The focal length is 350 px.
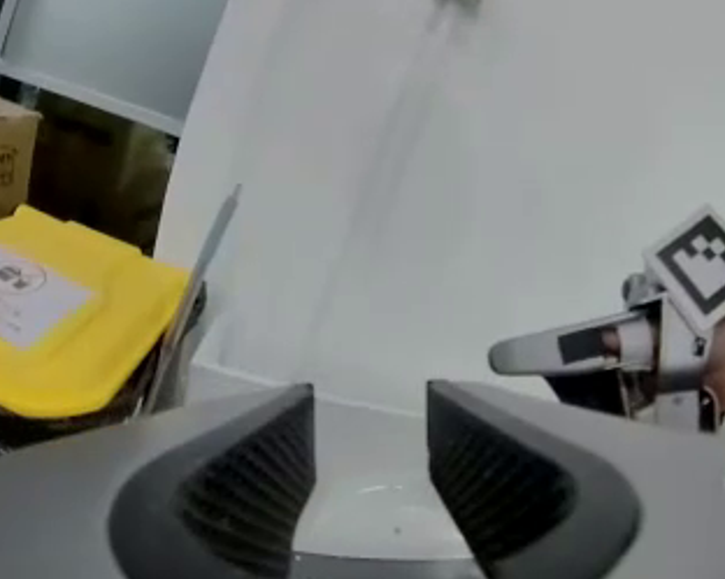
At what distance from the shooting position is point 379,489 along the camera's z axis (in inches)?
26.41

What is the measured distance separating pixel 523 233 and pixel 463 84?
324 millimetres

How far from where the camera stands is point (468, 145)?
0.592 meters

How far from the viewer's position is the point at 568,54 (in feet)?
1.733

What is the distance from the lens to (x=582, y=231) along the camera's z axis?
2.261 feet

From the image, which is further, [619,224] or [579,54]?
[619,224]

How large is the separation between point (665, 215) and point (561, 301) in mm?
365

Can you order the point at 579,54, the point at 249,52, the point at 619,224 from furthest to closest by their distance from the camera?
the point at 619,224 → the point at 579,54 → the point at 249,52

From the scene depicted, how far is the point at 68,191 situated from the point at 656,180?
6.041 feet

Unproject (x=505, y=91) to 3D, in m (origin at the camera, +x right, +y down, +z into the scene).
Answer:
(0.270, -0.361, 0.555)

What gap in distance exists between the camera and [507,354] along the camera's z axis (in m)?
0.244

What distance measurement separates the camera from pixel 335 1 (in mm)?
465

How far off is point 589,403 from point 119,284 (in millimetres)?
595

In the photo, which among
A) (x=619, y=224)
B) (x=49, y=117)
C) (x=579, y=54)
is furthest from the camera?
(x=49, y=117)

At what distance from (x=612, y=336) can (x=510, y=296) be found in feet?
1.831

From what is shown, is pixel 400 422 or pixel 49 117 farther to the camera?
pixel 49 117

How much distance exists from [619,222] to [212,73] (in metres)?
0.901

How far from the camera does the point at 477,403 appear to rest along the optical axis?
100mm

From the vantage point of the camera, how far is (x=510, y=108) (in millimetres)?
568

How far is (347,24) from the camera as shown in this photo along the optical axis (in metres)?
0.485

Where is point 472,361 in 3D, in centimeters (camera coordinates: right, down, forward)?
(25.1, 17.0, 79.6)

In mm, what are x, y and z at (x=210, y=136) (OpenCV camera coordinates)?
(-262, -251, 528)

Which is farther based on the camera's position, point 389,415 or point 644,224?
point 644,224
